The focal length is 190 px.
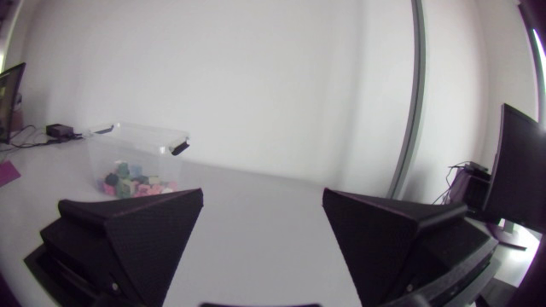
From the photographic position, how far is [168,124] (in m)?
0.776

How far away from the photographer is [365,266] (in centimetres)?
5.7

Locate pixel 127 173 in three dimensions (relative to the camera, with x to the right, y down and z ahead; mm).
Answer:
(-329, 71, 376)

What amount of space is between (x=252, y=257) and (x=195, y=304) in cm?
15.7

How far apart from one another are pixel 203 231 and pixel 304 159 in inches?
21.46

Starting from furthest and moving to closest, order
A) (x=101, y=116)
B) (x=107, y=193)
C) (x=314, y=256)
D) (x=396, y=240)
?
(x=101, y=116), (x=107, y=193), (x=314, y=256), (x=396, y=240)

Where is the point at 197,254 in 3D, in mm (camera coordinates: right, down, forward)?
(-130, 213, 314)

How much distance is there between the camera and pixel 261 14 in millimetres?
685

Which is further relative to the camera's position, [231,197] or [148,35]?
[148,35]

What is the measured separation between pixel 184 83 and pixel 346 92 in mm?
689

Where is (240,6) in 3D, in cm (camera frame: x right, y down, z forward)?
(-10.7, -58.6, 67.3)

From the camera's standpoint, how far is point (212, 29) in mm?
694

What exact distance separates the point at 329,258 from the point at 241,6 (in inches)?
36.49

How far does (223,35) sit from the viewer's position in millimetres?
702

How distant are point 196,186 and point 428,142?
118.1cm

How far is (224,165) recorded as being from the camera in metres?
0.820

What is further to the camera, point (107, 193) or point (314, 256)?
point (107, 193)

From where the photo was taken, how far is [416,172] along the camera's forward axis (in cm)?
86.1

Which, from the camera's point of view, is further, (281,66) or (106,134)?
(281,66)

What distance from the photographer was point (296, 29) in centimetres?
70.1

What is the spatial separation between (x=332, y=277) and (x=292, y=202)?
31.5 cm

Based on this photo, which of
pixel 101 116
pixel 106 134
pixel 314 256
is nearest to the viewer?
pixel 314 256

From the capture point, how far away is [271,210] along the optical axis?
0.538 meters
